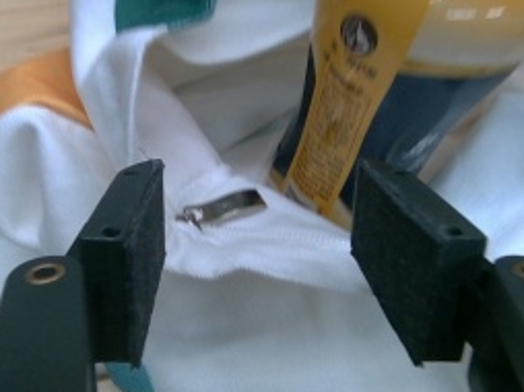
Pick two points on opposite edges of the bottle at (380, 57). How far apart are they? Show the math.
Real size ≈ 5.0 cm
Endpoints: (312, 40), (494, 87)
Apparent size = √((494 − 312)² + (87 − 40)²) = 188 px
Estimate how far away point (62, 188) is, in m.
0.14
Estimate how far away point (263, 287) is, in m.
0.17
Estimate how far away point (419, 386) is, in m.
0.16
